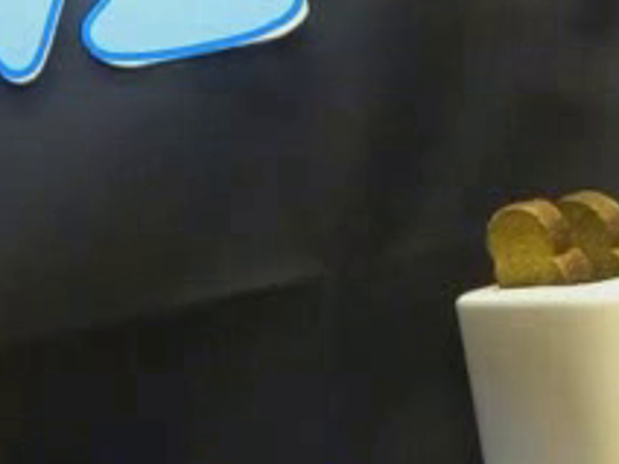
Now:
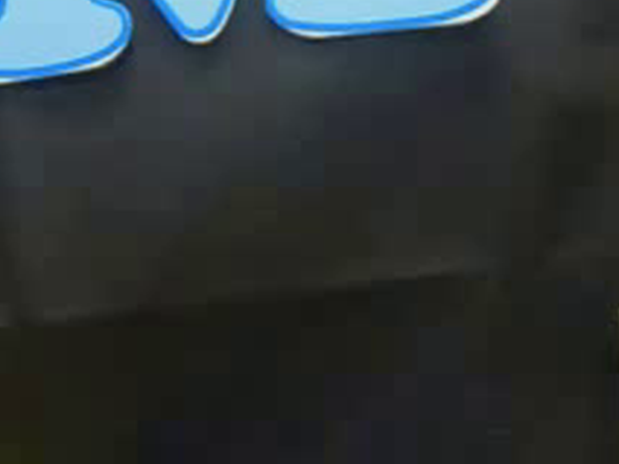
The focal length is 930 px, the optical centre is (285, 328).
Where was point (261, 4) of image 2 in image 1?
[79, 39]
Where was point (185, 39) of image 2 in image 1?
[8, 80]
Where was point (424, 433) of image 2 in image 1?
[279, 440]
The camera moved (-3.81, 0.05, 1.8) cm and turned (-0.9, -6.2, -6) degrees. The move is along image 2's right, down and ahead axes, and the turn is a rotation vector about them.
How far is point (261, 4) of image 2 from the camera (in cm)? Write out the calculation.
Same point in image 1: (79, 39)
Lens distortion: too large to triangulate
Depth ≈ 61.9 cm
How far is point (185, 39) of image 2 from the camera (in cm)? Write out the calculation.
Same point in image 1: (8, 80)
Lens distortion: too large to triangulate
Depth ≈ 62.3 cm
